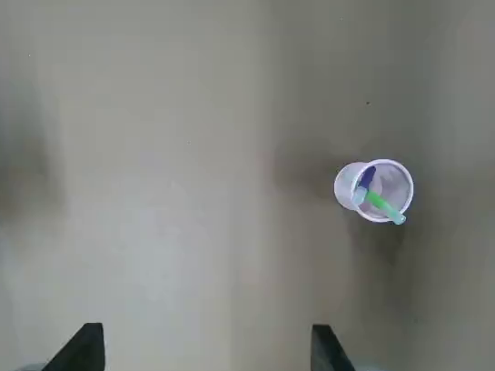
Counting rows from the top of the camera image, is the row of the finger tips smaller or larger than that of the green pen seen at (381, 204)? larger
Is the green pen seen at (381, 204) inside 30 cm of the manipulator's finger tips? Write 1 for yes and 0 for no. 0
